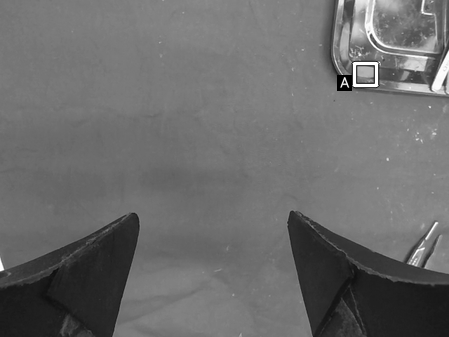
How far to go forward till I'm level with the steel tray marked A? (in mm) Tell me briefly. Approx. 147 mm.
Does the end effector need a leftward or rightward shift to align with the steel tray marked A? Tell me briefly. Right for the steel tray marked A.
